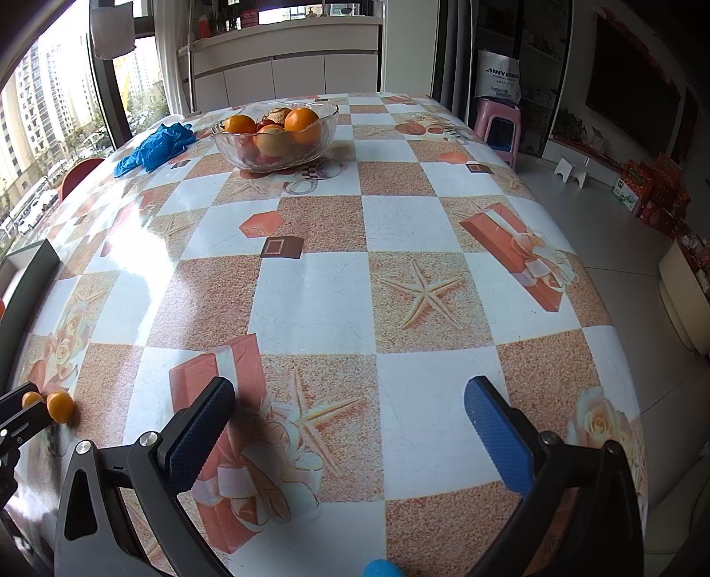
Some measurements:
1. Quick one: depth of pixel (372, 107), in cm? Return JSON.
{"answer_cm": 37.6}
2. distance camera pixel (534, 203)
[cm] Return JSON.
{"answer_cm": 19.2}
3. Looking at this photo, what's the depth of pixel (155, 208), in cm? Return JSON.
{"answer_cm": 20.6}
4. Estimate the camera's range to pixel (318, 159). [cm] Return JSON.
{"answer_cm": 24.1}
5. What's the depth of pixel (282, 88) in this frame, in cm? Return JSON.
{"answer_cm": 112.5}
